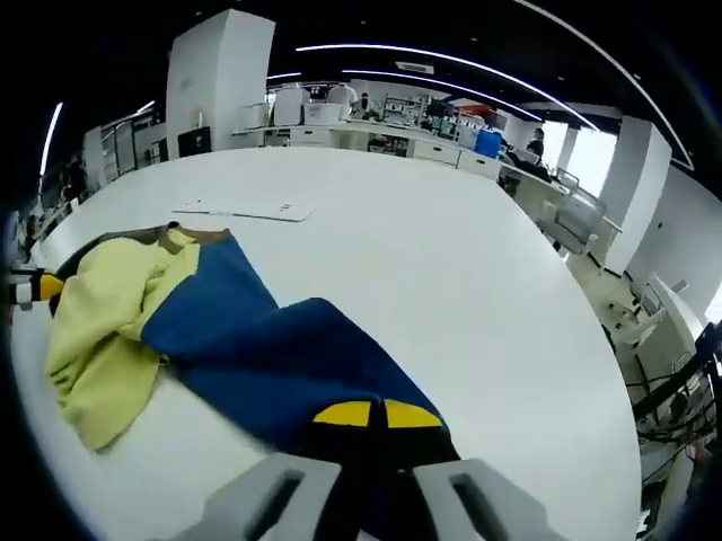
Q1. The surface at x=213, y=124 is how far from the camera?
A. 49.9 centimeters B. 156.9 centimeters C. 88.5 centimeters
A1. B

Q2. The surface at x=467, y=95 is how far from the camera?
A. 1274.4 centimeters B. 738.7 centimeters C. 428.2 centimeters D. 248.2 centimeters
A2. C

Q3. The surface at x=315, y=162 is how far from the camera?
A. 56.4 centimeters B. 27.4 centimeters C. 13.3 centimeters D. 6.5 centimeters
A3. A

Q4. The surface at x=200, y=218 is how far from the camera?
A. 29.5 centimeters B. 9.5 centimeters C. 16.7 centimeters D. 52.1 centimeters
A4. A

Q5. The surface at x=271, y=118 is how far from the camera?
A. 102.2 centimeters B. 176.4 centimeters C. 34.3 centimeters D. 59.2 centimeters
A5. B

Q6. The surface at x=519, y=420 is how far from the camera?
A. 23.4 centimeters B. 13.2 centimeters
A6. B

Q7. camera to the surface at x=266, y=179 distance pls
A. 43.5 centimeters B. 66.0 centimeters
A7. A

